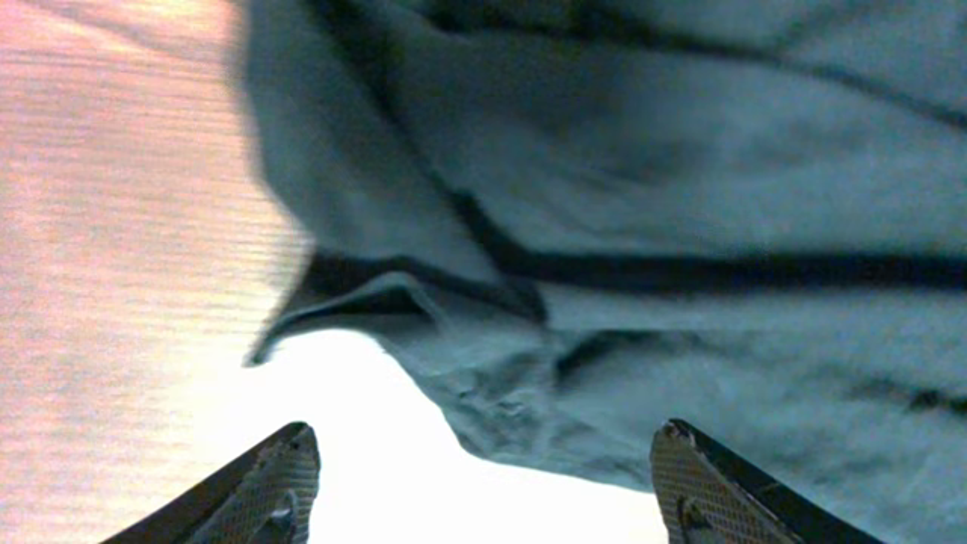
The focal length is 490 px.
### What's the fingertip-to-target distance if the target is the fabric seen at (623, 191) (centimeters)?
11.5

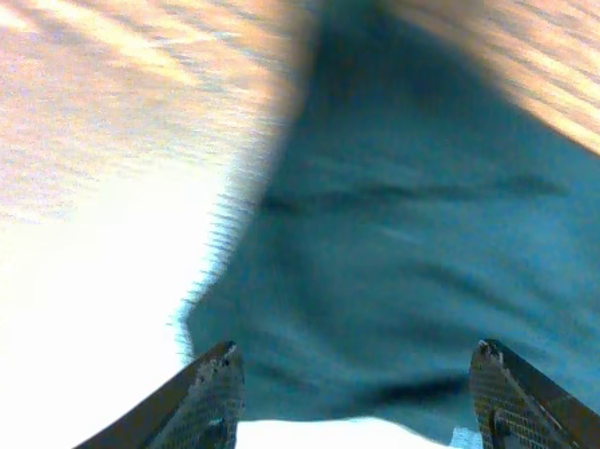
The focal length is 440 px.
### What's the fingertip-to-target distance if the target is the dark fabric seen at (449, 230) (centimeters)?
11.4

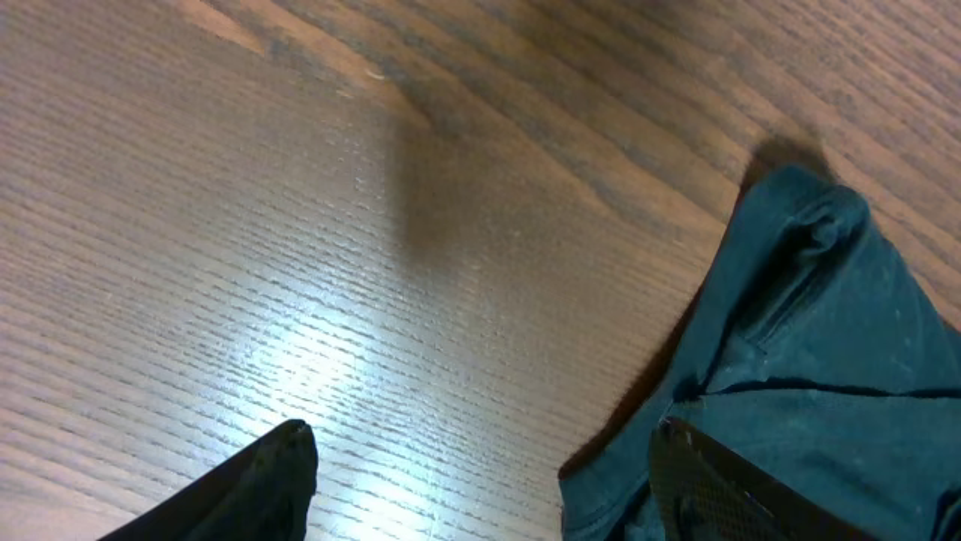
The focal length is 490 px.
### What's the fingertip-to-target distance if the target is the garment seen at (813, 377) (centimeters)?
18.6

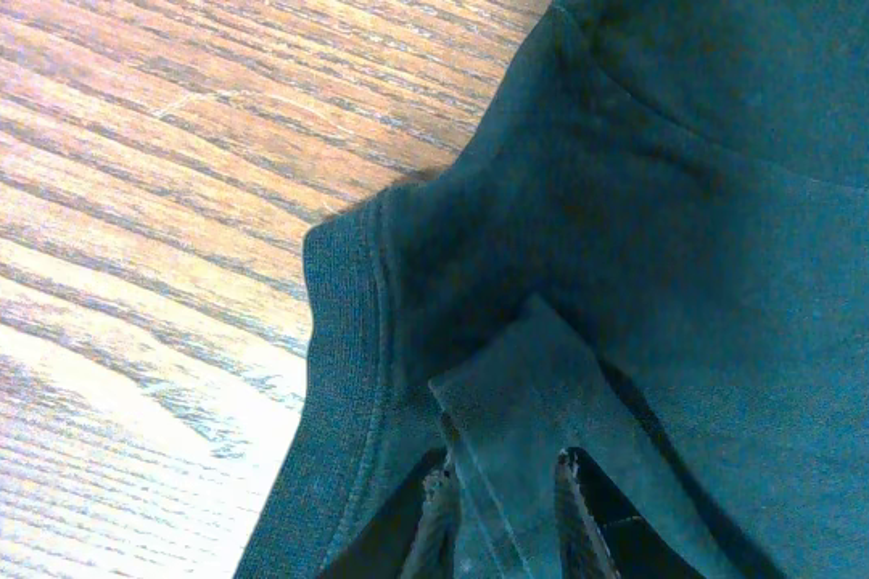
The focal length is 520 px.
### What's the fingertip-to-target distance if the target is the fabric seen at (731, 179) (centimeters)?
9.7

